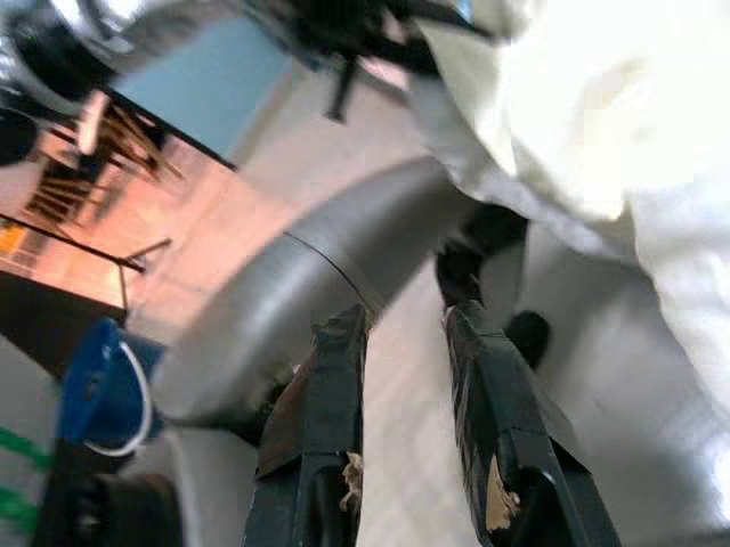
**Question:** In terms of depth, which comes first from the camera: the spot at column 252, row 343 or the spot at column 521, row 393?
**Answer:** the spot at column 521, row 393

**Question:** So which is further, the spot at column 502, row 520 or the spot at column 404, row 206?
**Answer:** the spot at column 404, row 206

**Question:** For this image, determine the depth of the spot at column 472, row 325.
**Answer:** 90 mm

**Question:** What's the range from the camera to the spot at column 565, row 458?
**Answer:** 66 mm

